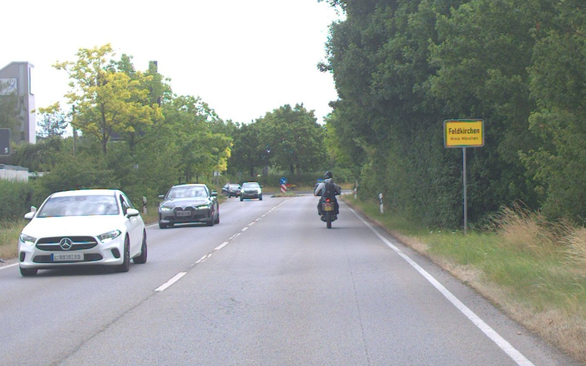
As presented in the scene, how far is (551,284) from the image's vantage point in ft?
63.2

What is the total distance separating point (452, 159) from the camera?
3965cm

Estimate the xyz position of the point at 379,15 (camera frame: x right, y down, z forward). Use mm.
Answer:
(2668, -5135, 46164)

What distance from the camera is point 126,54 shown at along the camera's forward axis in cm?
6097

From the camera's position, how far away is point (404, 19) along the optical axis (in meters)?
41.8

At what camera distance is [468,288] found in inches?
792

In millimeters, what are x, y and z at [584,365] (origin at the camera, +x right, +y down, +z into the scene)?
(2324, 1446, 11874)

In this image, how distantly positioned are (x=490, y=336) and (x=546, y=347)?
1143 mm

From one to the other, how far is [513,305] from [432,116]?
25.4 m

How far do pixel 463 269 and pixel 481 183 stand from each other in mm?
14737

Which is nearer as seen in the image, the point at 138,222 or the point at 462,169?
the point at 138,222

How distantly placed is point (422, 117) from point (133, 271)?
67.3 ft

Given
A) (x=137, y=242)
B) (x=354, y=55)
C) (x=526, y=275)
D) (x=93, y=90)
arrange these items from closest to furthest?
(x=526, y=275) → (x=137, y=242) → (x=354, y=55) → (x=93, y=90)

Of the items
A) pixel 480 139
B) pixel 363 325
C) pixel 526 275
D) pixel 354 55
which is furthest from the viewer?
pixel 354 55

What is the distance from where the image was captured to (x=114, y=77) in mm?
60346

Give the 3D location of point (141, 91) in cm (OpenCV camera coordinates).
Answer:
(-603, -365, 5979)

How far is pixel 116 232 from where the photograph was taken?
82.6 feet

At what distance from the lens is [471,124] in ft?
120

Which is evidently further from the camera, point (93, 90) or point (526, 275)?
point (93, 90)

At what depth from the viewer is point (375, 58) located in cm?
4169

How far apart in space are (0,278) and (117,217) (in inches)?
101

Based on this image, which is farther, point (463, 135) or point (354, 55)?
point (354, 55)

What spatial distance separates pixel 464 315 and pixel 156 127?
182 feet
